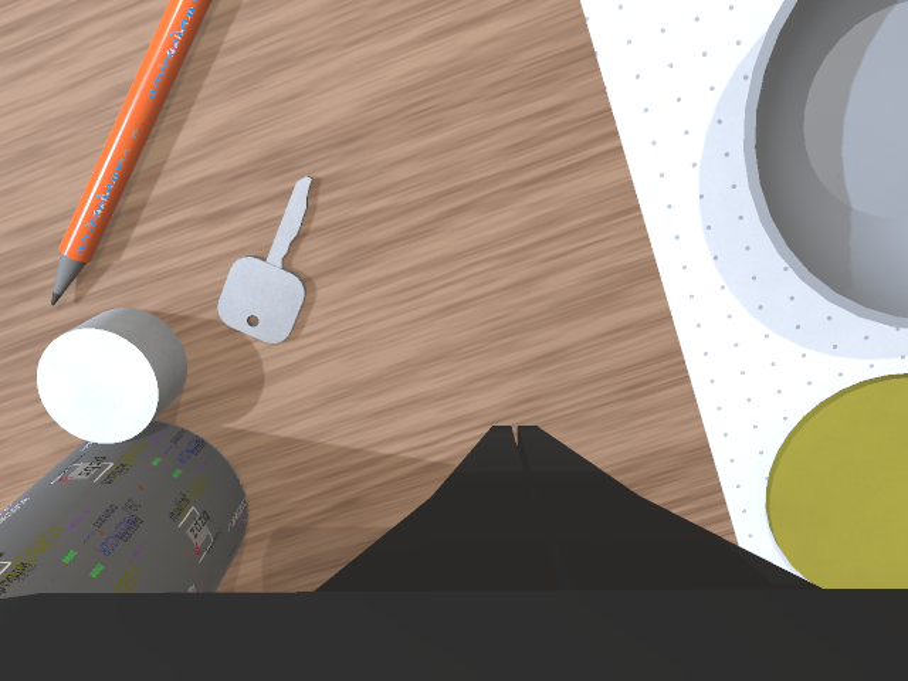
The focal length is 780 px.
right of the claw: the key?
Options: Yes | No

No

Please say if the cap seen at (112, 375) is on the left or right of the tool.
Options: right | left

left

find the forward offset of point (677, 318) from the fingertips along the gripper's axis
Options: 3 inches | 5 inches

5 inches

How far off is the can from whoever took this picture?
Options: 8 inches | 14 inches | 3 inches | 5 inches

8 inches

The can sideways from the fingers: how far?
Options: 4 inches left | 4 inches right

4 inches left

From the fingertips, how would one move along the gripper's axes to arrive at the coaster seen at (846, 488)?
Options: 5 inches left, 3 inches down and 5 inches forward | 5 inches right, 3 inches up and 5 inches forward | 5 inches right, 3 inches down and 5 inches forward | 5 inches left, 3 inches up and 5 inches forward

5 inches right, 3 inches down and 5 inches forward

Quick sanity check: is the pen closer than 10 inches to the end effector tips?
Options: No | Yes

Yes

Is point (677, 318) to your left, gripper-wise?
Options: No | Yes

No

